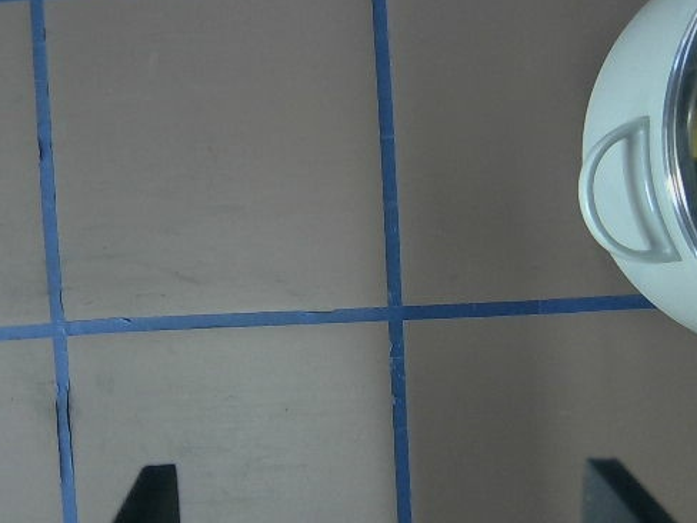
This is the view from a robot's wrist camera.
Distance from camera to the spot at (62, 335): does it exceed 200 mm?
yes
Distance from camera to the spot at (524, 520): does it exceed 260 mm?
yes
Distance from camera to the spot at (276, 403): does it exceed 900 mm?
no
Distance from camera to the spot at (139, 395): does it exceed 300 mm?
yes
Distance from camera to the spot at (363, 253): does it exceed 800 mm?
no
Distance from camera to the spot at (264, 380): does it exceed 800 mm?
no
